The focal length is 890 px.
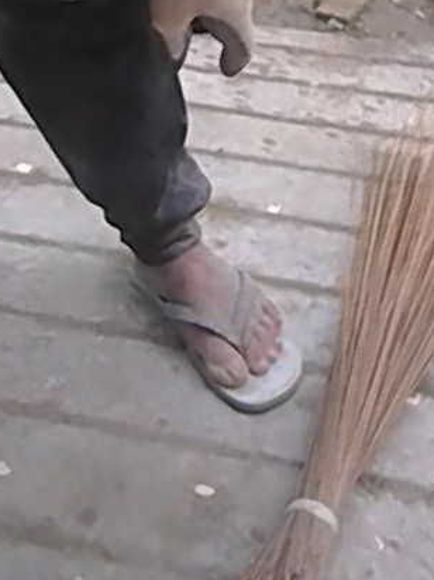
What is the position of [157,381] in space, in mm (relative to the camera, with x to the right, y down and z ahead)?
(-55, 83, 812)

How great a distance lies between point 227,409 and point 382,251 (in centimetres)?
25.4

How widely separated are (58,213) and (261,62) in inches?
19.84

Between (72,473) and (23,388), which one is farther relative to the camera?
(23,388)

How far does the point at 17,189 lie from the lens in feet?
3.446

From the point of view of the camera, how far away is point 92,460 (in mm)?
738

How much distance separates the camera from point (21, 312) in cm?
87.8

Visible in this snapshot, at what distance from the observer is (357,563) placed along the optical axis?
68.1cm

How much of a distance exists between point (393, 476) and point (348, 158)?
520mm

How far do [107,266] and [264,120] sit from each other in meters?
0.385

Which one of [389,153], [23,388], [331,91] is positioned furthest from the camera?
[331,91]

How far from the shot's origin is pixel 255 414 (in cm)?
78.9

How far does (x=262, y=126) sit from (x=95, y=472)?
62.1 cm

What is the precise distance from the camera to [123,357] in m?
0.834

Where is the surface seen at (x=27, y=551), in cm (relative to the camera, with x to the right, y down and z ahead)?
(-14.2, 19.4, 67.1)

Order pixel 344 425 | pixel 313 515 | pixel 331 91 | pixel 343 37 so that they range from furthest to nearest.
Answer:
pixel 343 37, pixel 331 91, pixel 344 425, pixel 313 515

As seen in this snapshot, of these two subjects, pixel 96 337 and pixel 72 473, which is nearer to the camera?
pixel 72 473

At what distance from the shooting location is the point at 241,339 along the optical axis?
2.687 feet

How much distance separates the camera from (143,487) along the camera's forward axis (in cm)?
72.1

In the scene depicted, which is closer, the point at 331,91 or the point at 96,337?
the point at 96,337

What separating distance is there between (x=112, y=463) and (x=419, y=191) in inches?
19.53

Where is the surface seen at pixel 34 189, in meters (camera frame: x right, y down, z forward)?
(-0.219, -0.120, 1.054)

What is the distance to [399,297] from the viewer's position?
840mm
